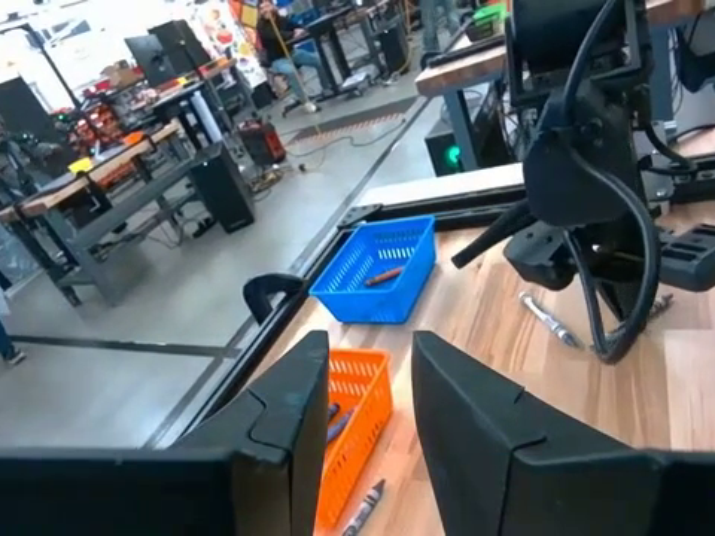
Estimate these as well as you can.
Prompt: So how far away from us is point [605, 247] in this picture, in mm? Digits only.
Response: 345

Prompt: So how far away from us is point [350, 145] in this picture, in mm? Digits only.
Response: 4577

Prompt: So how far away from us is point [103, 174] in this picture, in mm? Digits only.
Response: 3269

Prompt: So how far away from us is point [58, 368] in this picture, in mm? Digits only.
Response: 2832

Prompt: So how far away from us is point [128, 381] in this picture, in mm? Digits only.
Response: 2419

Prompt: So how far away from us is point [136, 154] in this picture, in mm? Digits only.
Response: 3443

